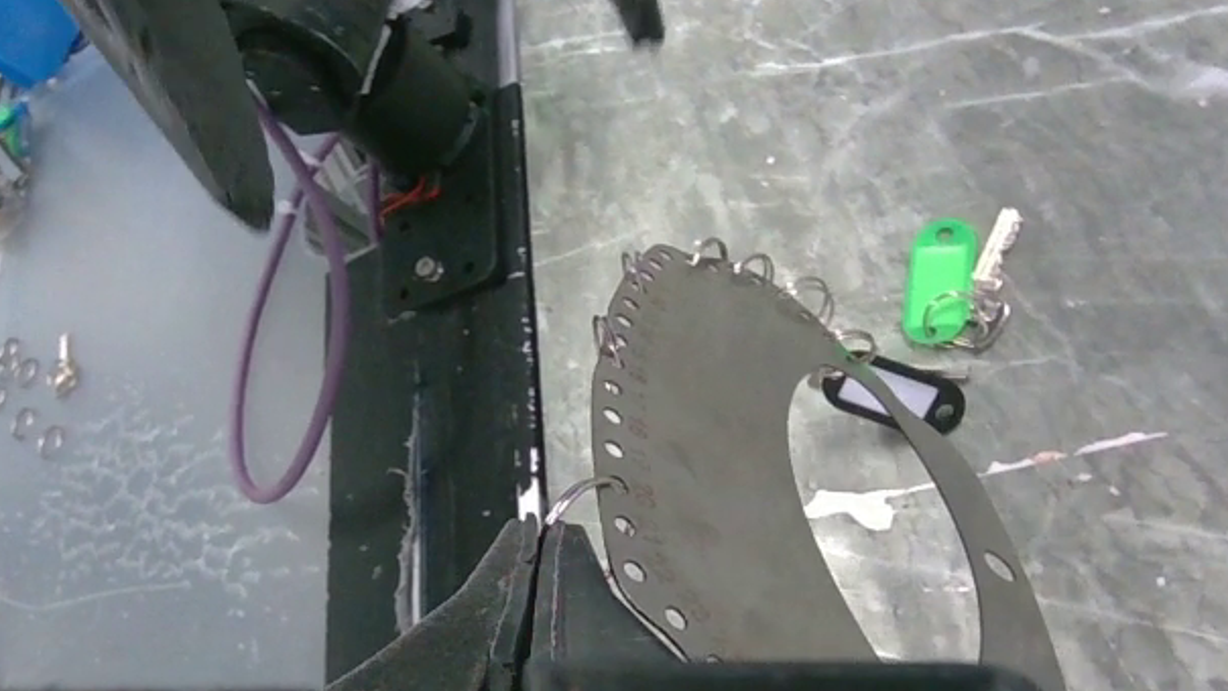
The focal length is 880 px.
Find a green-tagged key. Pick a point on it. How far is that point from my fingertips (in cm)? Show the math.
Where the fingertips would meet: pixel (548, 544), depth ≈ 14.9 cm
Green-tagged key: pixel (946, 244), depth ≈ 31.3 cm
Ahead = object depth - fingertip depth = 31.3 - 14.9 = 16.4 cm
Right of the fingertips ≈ 13.5 cm
Down from the fingertips ≈ -8.6 cm
Straight-line distance = √(ahead² + right² + down²) = √(16.4² + 13.5² + (-8.6)²) = 22.9 cm
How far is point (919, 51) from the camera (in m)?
0.343
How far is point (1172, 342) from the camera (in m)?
0.269
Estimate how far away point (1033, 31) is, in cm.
32.2
